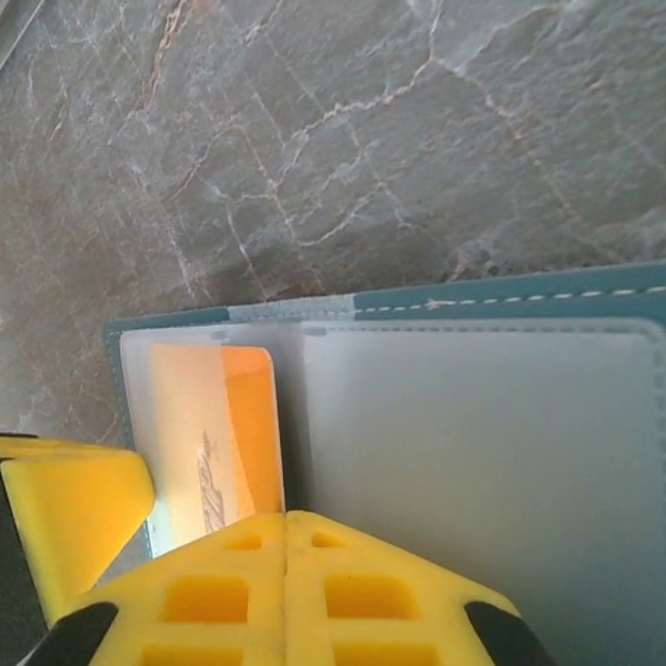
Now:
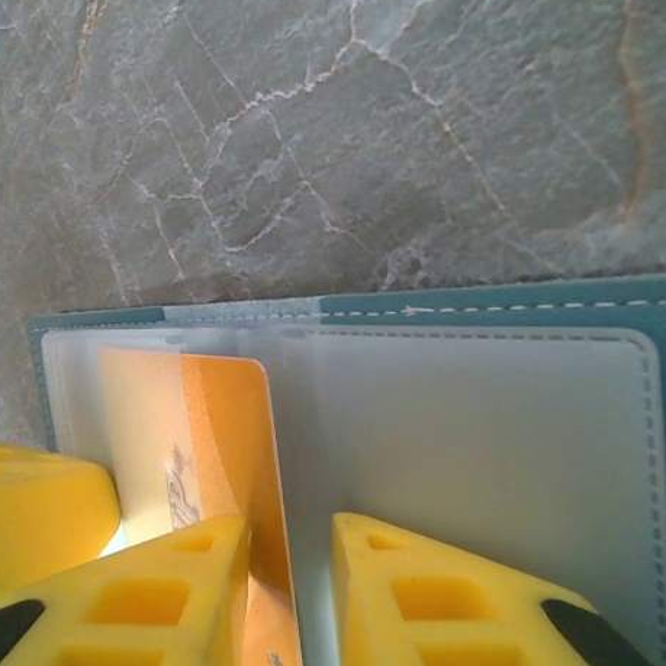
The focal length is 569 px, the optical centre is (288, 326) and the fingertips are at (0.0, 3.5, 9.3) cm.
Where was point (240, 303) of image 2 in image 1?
[296, 301]
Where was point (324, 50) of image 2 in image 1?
[403, 67]
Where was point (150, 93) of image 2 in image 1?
[227, 103]
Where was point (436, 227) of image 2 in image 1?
[505, 222]
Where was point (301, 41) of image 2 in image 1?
[381, 59]
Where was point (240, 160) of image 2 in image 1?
[316, 163]
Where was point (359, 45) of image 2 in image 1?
[437, 64]
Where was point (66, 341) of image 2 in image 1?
[133, 340]
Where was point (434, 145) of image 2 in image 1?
[505, 151]
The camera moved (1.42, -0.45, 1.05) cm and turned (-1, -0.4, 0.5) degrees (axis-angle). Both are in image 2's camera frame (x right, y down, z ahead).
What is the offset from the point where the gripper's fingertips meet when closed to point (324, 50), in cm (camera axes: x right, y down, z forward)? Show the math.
Same point in image 1: (403, 67)
Lens distortion: small
With the camera's turn undone = (403, 67) rotated by (1, 0.4, -0.5) degrees = (406, 54)
Parallax in x = 406 - 324 = 82 px
Pixels from centre = 406 - 288 = 118 px
Depth = (focal length · move right - pixels from centre · move ahead) / parallax = (569 · 1.42 - 118 · 1.05) / 82 = (807.98 - 123.9) / 82 = 684.08 / 82 = 8.3 cm
Right of the camera = (x - centre x) · depth / focal length = (324 - 288) · 8.3 / 569 = 0.5 cm
Down from the camera = (y - centre y) · depth / focal length = (50 - 326) · 8.3 / 569 = -4.0 cm
From the fingertips = (right, down, depth) - fingertips = (0.5, -4.0, 8.3) - (0.0, 3.5, 9.3) = (0.5, -7.5, -1.0) cm
Between the fingers? no
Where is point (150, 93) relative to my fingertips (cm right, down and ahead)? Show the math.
Same point in image 1: (227, 103)
Lens distortion: small
With the camera's turn undone = (227, 103) rotated by (1, 0.4, -0.5) degrees = (229, 92)
Parallax in x = 229 - 150 = 79 px
Pixels from centre = 229 - 288 = -59 px
Depth = (focal length · move right - pixels from centre · move ahead) / parallax = (569 · 1.42 - (-59) · 1.05) / 79 = (807.98 - (-61.95)) / 79 = 869.93 / 79 = 11.0 cm
Right of the camera = (x - centre x) · depth / focal length = (150 - 288) · 11.0 / 569 = -2.7 cm
Down from the camera = (y - centre y) · depth / focal length = (93 - 326) · 11.0 / 569 = -4.5 cm
From the fingertips = (right, down, depth) - fingertips = (-2.7, -4.5, 11.0) - (0.0, 3.5, 9.3) = (-2.7, -8.0, 1.7) cm
Between the fingers? no
